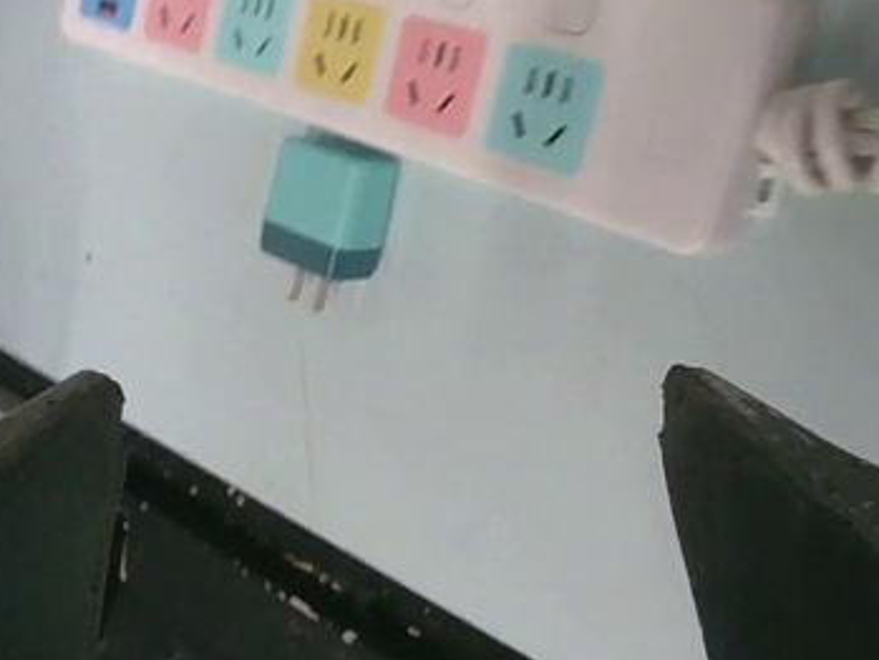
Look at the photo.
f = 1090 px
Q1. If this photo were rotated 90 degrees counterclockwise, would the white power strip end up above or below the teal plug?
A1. above

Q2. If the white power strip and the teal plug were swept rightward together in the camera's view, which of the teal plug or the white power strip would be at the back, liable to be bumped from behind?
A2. the teal plug

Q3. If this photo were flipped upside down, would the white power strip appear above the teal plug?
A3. no

